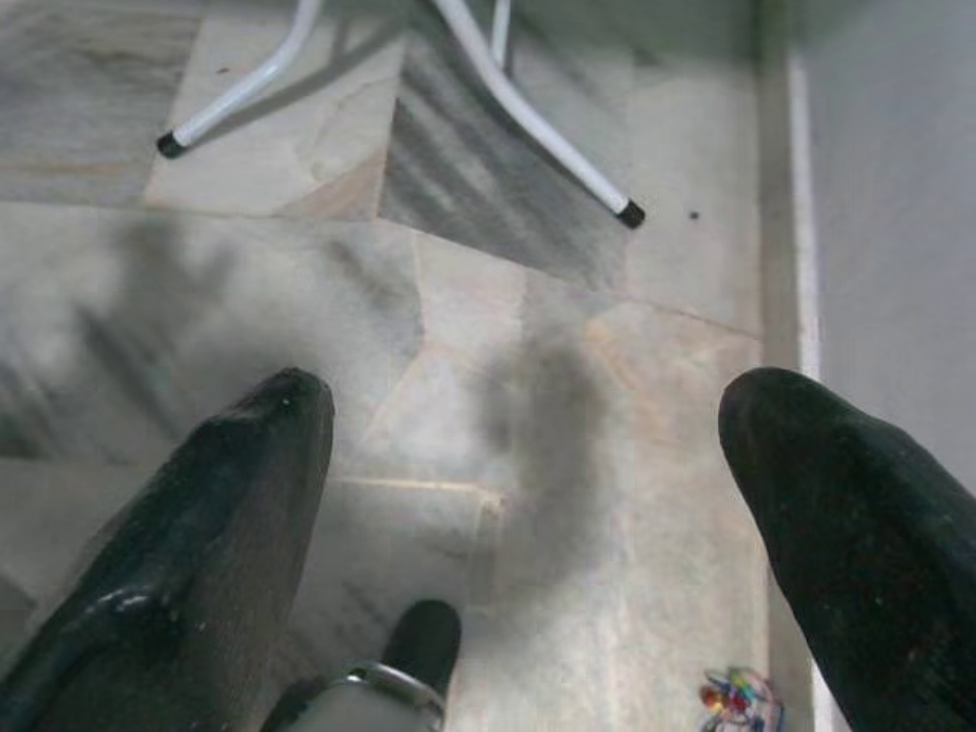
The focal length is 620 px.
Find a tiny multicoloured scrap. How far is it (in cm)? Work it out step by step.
Pixel: (729, 699)
Endpoints: (700, 699), (778, 699)
Size in the image = 778 − 700 = 78 px
Actual size ≈ 7.7 cm
Depth = focal length × actual size ÷ size in the image = 620 × 7.7 ÷ 78 = 61.2 cm
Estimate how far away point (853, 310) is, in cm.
60.2
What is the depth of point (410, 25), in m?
0.87
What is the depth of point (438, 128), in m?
0.82
